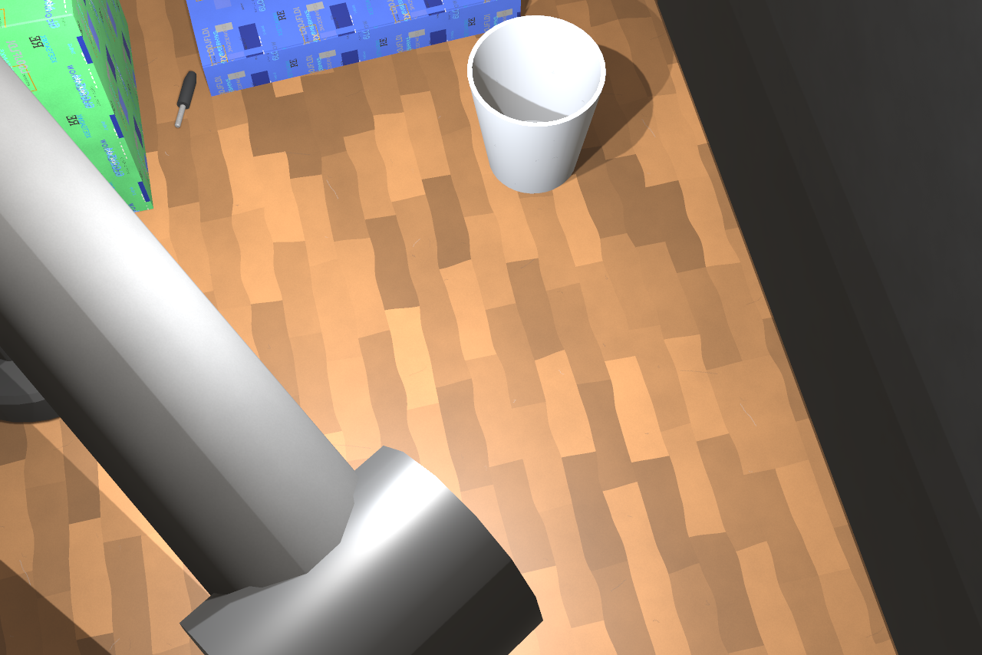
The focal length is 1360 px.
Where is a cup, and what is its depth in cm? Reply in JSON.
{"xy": [535, 90], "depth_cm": 92.8}
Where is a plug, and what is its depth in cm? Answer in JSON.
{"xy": [186, 96], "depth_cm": 95.6}
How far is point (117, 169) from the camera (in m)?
0.876
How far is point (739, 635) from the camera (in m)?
0.790
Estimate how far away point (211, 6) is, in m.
0.961
